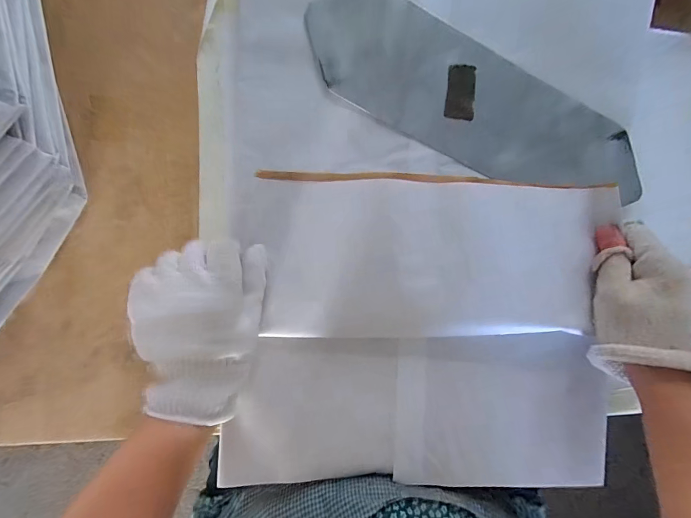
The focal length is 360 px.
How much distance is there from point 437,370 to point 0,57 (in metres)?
0.38

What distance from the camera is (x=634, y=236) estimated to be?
11.74 inches

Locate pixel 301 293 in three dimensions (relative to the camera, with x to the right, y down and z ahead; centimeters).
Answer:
(-3.7, 3.0, 31.1)

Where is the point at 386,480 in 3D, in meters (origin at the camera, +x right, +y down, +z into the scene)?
(0.036, 0.196, 0.318)

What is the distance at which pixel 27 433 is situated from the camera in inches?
12.03

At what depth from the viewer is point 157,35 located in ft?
1.03

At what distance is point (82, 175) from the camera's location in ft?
1.00

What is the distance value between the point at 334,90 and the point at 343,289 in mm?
171

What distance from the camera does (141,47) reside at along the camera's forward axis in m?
0.31

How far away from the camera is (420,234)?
0.30 meters

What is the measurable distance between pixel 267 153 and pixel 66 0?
0.666 feet

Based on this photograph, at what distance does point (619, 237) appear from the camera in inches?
12.06

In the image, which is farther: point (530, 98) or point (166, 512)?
point (530, 98)

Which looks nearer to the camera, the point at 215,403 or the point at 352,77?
the point at 215,403

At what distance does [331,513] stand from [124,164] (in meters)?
0.34

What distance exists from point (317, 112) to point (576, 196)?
0.774ft

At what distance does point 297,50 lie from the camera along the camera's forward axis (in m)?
0.31

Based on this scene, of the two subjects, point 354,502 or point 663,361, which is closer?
point 663,361

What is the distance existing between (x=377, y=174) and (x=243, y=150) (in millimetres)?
116

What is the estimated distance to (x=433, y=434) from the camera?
0.33 meters

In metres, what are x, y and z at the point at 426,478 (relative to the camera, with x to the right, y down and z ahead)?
(0.072, 0.195, 0.320)
